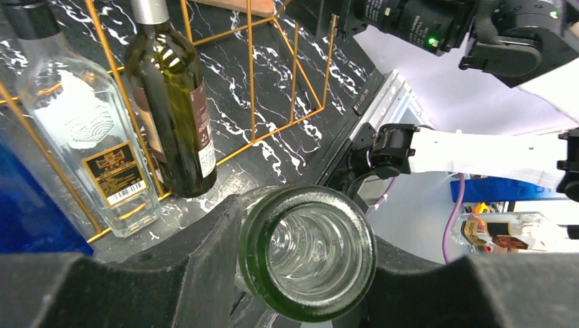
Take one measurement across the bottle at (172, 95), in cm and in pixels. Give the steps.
Real size ≈ 7.0 cm
Endpoints: (138, 106), (204, 85)
Size in pixels = √((204 - 138)² + (106 - 85)²) = 69 px
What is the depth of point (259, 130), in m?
0.522
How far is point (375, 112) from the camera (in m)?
0.685
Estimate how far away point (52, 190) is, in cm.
35.7
